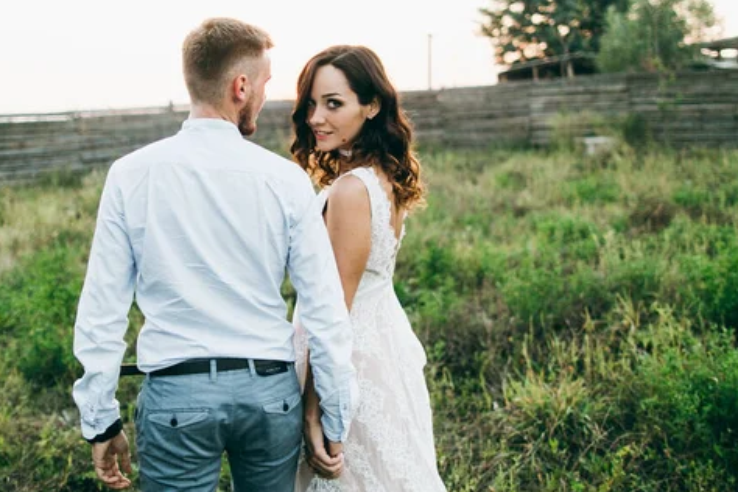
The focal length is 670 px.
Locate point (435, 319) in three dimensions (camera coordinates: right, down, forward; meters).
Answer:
(0.52, 0.58, 5.26)

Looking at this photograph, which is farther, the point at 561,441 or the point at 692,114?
the point at 692,114

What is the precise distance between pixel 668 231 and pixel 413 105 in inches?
467

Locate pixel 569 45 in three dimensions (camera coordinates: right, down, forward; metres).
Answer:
(10.17, -10.17, 34.19)

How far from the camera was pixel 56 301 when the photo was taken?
5672 millimetres

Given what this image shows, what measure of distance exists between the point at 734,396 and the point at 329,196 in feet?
8.64

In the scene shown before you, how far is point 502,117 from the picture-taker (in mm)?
16954

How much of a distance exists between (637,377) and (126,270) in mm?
3286

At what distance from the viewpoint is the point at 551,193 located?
9.74 meters

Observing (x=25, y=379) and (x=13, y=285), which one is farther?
(x=13, y=285)

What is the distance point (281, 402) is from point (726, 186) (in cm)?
858

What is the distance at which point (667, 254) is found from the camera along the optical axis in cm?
639

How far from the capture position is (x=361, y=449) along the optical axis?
8.01 ft

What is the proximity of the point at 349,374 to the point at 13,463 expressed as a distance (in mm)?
2640

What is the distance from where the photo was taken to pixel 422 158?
580 inches

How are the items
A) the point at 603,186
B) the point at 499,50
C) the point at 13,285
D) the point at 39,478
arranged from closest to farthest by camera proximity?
1. the point at 39,478
2. the point at 13,285
3. the point at 603,186
4. the point at 499,50

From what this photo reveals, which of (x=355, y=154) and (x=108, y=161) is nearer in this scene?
(x=355, y=154)

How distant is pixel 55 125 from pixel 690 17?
17750 millimetres

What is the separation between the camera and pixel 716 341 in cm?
427

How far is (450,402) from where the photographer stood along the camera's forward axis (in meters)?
4.29

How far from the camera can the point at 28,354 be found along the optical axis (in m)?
4.84

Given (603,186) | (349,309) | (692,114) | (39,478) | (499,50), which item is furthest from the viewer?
(499,50)

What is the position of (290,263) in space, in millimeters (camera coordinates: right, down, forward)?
(-245, 56, 2086)
